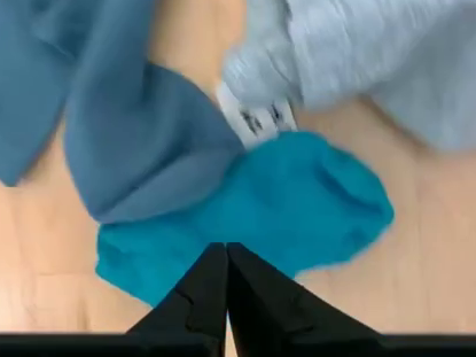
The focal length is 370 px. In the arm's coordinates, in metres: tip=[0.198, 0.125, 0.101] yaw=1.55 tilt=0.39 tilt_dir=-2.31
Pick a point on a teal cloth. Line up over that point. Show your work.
Teal cloth: at (276, 215)
Where the gripper would land: (260, 208)
Offset right in the picture ≈ 0.009 m
Offset up in the picture ≈ -0.004 m
Picture right, in the arm's axes = (cos(yaw), sin(yaw)) = (cos(1.55), sin(1.55)) = (0.021, 1.000)
Picture up, in the arm's axes = (-sin(yaw), cos(yaw)) = (-1.000, 0.021)
Move = offset right * picture right + offset up * picture up = 0.009 * (0.021, 1.000) + (-0.004) * (-1.000, 0.021) = (0.004, 0.009) m
Goal = tip + move = (0.198, 0.125) + (0.004, 0.009) = (0.202, 0.134) m
Distance to move = sqrt(0.004^2 + 0.009^2) = 0.010 m
Lined up to begin with (within 0.02 m)? 0.010 < 0.02, so yes
